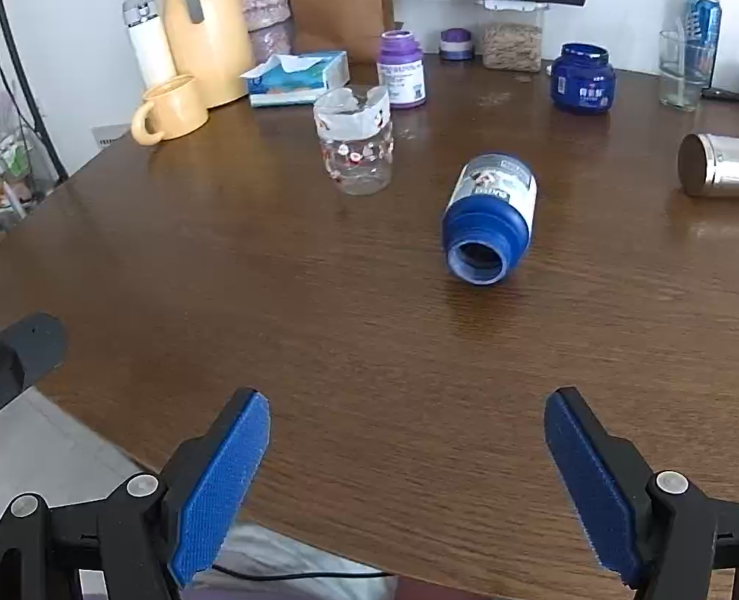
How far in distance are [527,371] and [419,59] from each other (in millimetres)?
435

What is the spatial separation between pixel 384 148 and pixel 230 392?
0.25 metres

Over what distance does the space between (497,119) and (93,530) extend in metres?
0.56

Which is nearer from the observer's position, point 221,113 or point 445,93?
point 445,93

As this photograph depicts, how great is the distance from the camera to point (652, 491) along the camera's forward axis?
0.07 metres

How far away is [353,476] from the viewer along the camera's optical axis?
23.5 centimetres

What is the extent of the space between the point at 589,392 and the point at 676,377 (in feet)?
0.21

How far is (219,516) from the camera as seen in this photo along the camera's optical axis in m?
0.08

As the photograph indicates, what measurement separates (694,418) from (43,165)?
2267 mm

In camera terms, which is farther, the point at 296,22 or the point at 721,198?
the point at 296,22

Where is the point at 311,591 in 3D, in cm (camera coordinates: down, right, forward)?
(23.0, -5.0, 30.2)

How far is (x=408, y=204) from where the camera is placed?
40.3 centimetres

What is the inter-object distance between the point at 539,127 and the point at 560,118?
0.04 metres

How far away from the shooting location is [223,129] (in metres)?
0.61

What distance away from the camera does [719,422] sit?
0.677 feet

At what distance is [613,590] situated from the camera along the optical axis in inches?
6.41

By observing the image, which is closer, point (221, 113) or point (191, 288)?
point (191, 288)

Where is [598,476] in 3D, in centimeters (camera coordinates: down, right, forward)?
(3.6, 4.4, 7.6)

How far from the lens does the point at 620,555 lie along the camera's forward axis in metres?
0.06

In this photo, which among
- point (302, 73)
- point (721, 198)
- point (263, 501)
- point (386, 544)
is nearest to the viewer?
point (386, 544)

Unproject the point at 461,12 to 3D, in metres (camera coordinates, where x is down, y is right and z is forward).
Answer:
(-0.511, 0.155, 0.675)

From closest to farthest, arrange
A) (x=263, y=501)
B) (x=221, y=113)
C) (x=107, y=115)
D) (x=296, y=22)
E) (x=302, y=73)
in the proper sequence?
1. (x=263, y=501)
2. (x=302, y=73)
3. (x=221, y=113)
4. (x=296, y=22)
5. (x=107, y=115)

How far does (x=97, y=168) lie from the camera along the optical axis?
2.004 ft
